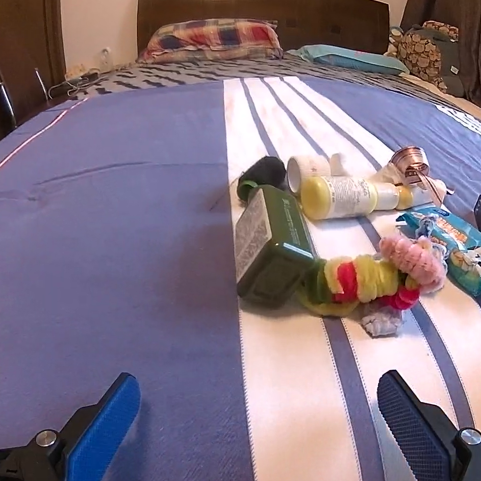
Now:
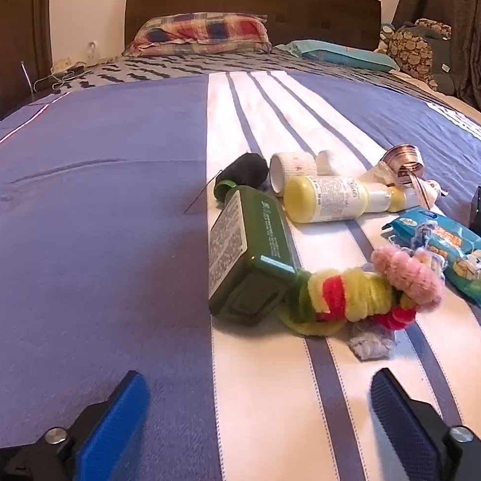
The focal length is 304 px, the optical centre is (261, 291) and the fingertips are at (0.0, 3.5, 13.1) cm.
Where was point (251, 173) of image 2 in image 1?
[270, 174]
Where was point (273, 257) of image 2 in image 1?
[294, 244]
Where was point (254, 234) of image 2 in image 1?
[277, 224]
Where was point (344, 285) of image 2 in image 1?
[356, 269]
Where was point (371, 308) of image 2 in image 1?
[380, 290]
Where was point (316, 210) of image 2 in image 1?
[330, 207]
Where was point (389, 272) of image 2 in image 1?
[394, 256]
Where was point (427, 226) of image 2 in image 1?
[429, 218]
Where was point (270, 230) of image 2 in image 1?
[291, 222]
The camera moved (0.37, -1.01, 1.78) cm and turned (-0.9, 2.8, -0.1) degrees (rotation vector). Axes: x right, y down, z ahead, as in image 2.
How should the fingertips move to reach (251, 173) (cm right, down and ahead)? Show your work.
Same point in image 1: (270, 174)
Lens distortion: small
With the camera's turn undone = (270, 174) rotated by (0.9, -2.8, 0.1) degrees = (255, 169)
Disparity in x = 255 − 251 = 4 px, too small to triangulate
Depth ≈ 19.9 cm
Right of the camera ≈ -0.7 cm
Down from the camera ≈ -8.2 cm
Offset = (right, down, depth) − fingertips = (-0.7, -8.2, 19.9) − (0.0, 3.5, 13.1) = (-0.7, -11.7, 6.8) cm
Between the fingers? no
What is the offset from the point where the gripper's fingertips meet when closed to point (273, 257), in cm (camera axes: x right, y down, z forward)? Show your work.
Same point in image 1: (294, 244)
Lens distortion: small
With the camera's turn undone = (294, 244) rotated by (0.9, -2.8, 0.1) degrees = (279, 239)
Disparity in y = 239 − 257 = -18 px
Pixels from centre = 239 − 291 = -52 px
Depth = (focal length × move down − pixels from centre × move ahead) / disparity = (304 × (-1.01) − (-52) × 1.78) / (-18) = (-307.04 − (-92.56)) / (-18) = -214.48 / (-18) = 11.9 cm
Right of the camera = (x − centre x) × depth / focal length = (273 − 261) × 11.9 / 304 = 0.5 cm
Down from the camera = (y − centre y) × depth / focal length = (257 − 291) × 11.9 / 304 = -1.3 cm
Offset = (right, down, depth) − fingertips = (0.5, -1.3, 11.9) − (0.0, 3.5, 13.1) = (0.5, -4.8, -1.2) cm
Between the fingers? no
